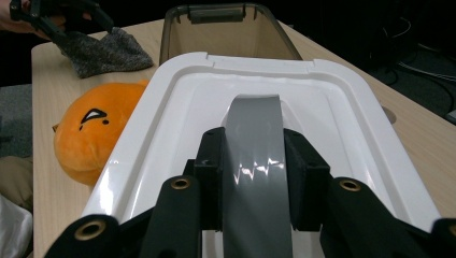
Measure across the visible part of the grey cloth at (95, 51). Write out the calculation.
True span ~ 13.9 cm
Endpoints: (66, 56), (140, 45)
Span in the image = sqrt((140 - 66)**2 + (56 - 45)**2) = 75 px
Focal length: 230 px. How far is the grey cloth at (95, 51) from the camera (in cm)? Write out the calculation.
Depth = focal length * true span / span in the image = 230 * 13.9 / 75 = 42.6 cm
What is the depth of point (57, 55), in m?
0.516
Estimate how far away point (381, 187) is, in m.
0.118
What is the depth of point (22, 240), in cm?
34.2
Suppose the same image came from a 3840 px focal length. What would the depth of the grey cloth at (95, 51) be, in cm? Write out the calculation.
Depth = focal length * true span / span in the image = 3840 * 13.9 / 75 = 711.7 cm
